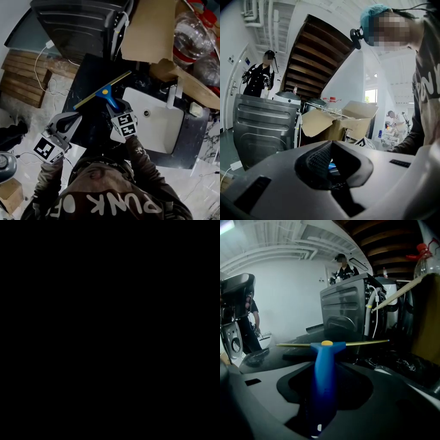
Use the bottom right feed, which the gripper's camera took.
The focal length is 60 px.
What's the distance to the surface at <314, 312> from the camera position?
around 194.1 cm
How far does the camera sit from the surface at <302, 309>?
around 169.8 cm
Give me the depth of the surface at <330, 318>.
around 64.6 cm
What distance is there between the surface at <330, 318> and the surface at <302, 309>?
around 138.1 cm
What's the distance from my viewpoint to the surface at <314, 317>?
around 197.3 cm
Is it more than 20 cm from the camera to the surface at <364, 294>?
yes
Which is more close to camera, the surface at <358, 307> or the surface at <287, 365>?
the surface at <287, 365>
